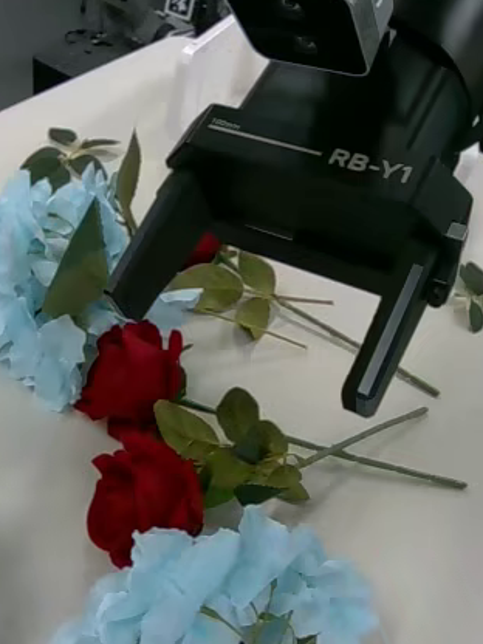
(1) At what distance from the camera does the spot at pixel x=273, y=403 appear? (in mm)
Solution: 509
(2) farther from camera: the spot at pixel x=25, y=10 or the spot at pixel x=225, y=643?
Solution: spot at pixel x=25, y=10
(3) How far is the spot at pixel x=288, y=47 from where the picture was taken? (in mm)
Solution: 201
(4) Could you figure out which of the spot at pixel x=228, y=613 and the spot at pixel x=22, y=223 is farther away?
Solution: spot at pixel x=22, y=223
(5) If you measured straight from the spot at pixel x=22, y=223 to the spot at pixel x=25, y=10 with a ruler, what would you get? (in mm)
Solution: 3343
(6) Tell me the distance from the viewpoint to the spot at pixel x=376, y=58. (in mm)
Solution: 229
